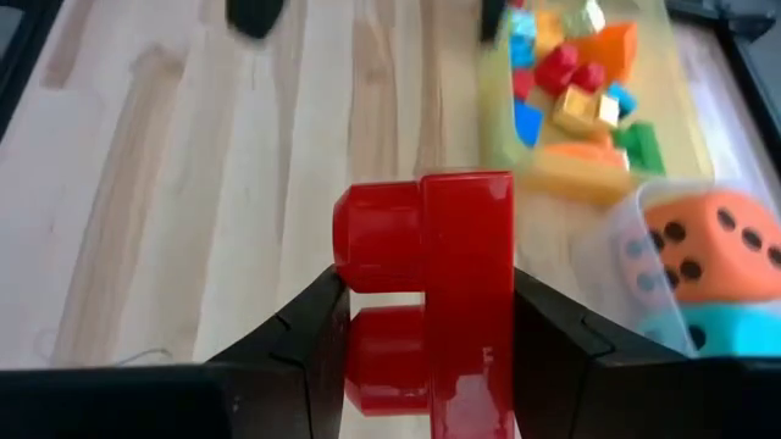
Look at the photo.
Operator: In this frame rotated by 180 degrees, is the red plastic block at 421,232 to the left or right of the red two-stud block at 554,71?
Robot: right
Operator: Turn the picture a quarter turn clockwise: would the red plastic block at 421,232 be below or above the red two-stud block at 554,71?
Robot: above
